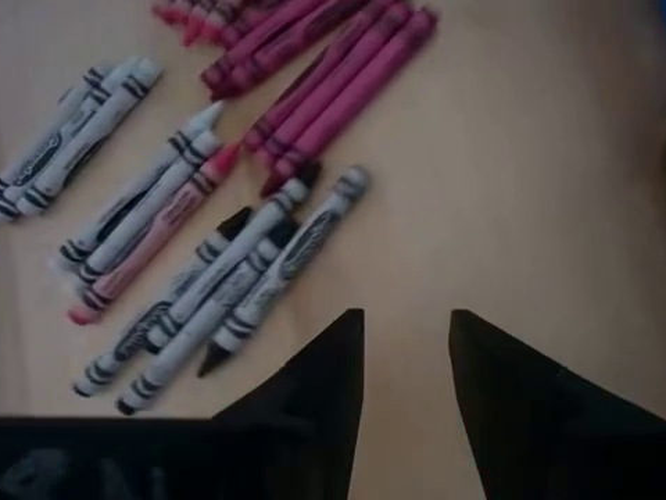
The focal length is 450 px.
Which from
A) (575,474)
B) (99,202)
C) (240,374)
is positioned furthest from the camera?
(99,202)

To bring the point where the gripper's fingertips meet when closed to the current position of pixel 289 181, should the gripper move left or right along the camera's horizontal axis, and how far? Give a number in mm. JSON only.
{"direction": "left", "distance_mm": 35}

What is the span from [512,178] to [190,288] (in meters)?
0.118

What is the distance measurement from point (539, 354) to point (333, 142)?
0.366ft

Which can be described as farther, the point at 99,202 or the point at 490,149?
the point at 99,202

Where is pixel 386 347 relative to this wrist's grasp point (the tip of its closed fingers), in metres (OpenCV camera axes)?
(-0.002, 0.012, 0.038)

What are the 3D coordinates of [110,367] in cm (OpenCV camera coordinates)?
(-8.0, 4.3, 16.9)

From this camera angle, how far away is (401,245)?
151mm

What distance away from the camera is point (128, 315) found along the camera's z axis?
17.5 centimetres

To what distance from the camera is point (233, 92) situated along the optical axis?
0.179 metres

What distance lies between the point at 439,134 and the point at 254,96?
0.242 ft

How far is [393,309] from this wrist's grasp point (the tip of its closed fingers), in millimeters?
40

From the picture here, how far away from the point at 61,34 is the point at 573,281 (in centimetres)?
23.7

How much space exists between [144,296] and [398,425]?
105 millimetres

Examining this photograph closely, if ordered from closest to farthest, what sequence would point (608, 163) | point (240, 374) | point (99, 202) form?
point (608, 163)
point (240, 374)
point (99, 202)

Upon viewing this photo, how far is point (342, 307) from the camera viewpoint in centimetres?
15.3

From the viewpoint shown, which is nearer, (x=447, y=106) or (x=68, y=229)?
(x=447, y=106)

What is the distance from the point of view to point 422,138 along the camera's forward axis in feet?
0.513

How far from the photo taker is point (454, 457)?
13.4cm

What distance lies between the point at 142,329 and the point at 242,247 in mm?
47

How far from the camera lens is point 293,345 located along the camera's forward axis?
15.5 centimetres

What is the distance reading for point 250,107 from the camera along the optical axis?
0.178m

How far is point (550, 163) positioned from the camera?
143 mm

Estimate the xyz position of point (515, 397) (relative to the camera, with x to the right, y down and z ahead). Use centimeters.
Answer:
(2.9, 2.3, 6.8)

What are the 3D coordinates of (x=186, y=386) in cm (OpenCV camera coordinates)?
(-5.1, 4.8, 16.3)

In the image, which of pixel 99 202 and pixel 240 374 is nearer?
pixel 240 374

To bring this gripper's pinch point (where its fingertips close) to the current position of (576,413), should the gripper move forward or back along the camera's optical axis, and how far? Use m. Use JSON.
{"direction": "back", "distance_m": 0.051}
